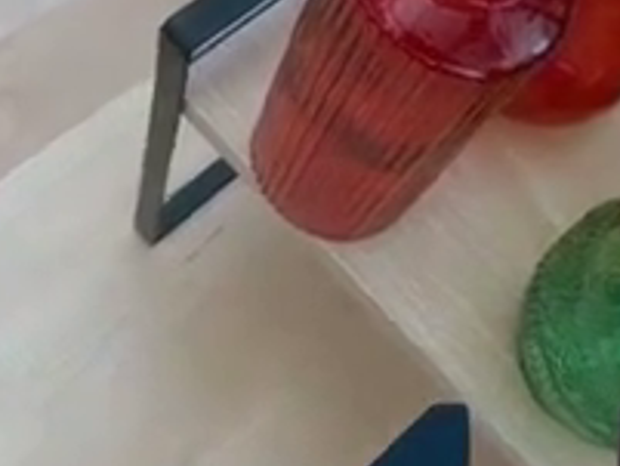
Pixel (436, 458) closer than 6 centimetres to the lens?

No

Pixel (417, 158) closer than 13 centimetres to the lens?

No

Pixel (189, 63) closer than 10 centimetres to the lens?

No

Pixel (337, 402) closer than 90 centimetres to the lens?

Yes

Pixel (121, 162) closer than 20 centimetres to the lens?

No

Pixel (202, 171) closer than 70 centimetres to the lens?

Yes

